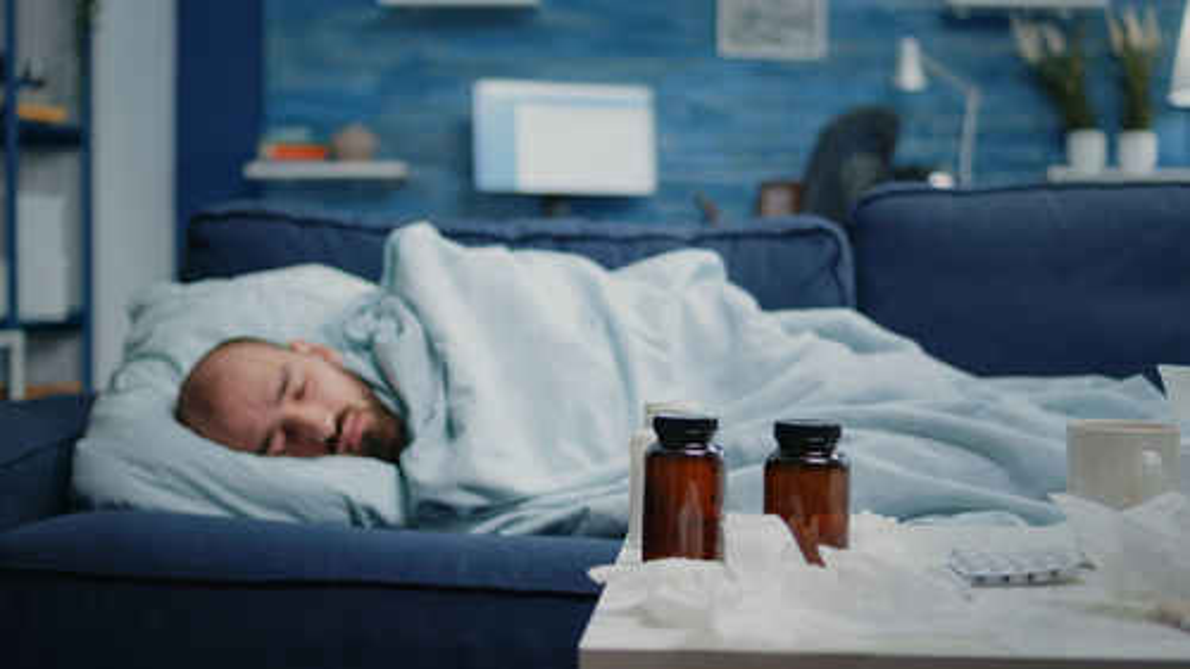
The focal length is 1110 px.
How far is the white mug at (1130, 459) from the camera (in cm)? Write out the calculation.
Edges: (1066, 464), (1179, 464)
Real span ≈ 8.1 cm
Apparent span = 1179 - 1066 = 113 px
Depth = focal length × real span / apparent span = 1110 × 8.1 / 113 = 79.6 cm
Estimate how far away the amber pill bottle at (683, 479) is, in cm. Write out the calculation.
Edges: (686, 414), (682, 558)
Real span ≈ 9.3 cm
Apparent span = √((686 - 682)² + (558 - 414)²) = 144 px
Depth = focal length × real span / apparent span = 1110 × 9.3 / 144 = 71.7 cm
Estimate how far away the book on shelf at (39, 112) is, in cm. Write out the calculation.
Edges: (17, 112), (68, 114)
Real span ≈ 14.7 cm
Apparent span = √((68 - 17)² + (114 - 112)²) = 51 px
Depth = focal length × real span / apparent span = 1110 × 14.7 / 51 = 319.9 cm
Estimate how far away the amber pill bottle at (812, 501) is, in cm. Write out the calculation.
Edges: (815, 420), (810, 564)
Real span ≈ 9.5 cm
Apparent span = √((815 - 810)² + (564 - 420)²) = 144 px
Depth = focal length × real span / apparent span = 1110 × 9.5 / 144 = 73.2 cm
